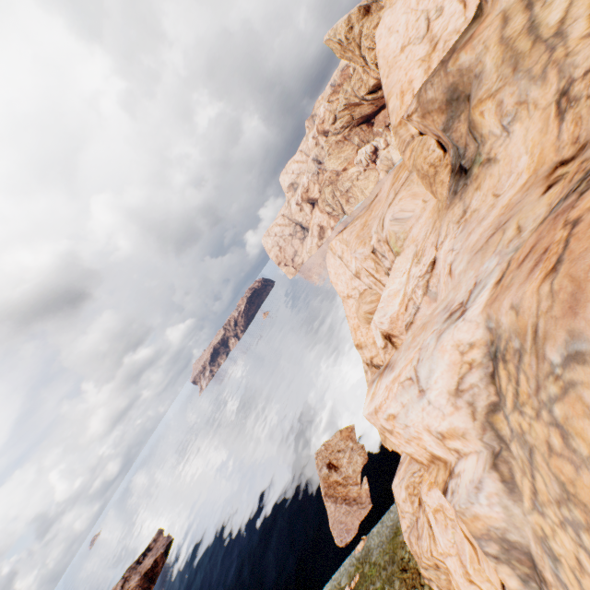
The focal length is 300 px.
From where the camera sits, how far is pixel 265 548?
4466 cm

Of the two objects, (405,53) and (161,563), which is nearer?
(405,53)

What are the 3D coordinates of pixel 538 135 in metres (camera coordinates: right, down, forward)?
(6.77, -4.42, 8.20)

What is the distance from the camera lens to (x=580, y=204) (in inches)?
168

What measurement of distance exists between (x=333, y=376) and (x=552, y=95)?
2149 inches

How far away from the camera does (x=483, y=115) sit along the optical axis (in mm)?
10484

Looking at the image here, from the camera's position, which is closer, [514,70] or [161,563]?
[514,70]

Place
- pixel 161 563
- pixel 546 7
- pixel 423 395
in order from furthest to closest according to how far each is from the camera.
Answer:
pixel 161 563, pixel 546 7, pixel 423 395

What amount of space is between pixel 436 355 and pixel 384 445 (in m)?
34.2

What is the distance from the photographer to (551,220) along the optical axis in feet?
16.6

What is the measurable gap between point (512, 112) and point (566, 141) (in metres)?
2.91

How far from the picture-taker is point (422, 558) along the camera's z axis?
1872 cm

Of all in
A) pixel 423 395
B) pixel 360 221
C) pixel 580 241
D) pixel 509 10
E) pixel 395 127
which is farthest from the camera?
pixel 360 221

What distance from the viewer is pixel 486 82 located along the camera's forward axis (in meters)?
10.3

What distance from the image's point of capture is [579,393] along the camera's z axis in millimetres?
3270

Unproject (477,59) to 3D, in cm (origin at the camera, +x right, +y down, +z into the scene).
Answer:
(685, -882, 1105)

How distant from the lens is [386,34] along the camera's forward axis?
2212 centimetres

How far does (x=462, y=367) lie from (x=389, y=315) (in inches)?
406

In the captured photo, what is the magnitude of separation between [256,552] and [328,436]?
20.6 m

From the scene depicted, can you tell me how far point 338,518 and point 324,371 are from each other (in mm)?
30453

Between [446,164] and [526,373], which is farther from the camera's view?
[446,164]

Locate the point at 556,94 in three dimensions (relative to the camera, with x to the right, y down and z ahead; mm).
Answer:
(6869, -5270, 7754)

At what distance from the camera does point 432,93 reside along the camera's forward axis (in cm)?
1362
